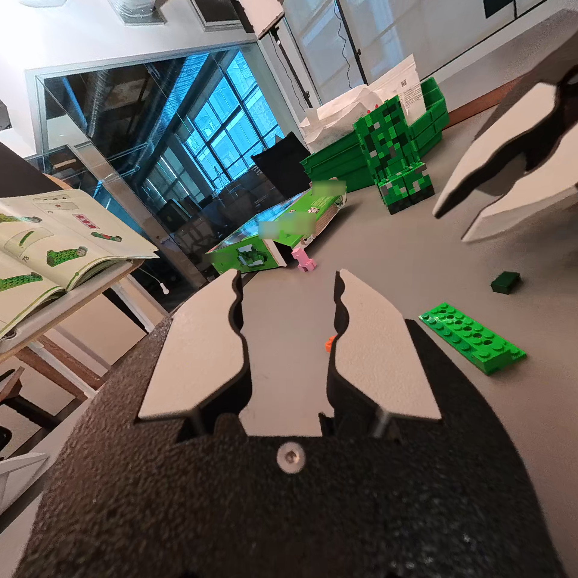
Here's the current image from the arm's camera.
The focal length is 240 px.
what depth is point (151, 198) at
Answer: Its depth is about 441.1 cm.
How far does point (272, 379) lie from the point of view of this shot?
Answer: Somewhere near 23.6 cm.
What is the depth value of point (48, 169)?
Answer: It's 300.7 cm away.
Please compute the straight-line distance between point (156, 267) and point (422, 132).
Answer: Best guess: 388.1 cm.
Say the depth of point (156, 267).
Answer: 365.9 cm, roughly.
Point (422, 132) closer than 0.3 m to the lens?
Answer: no
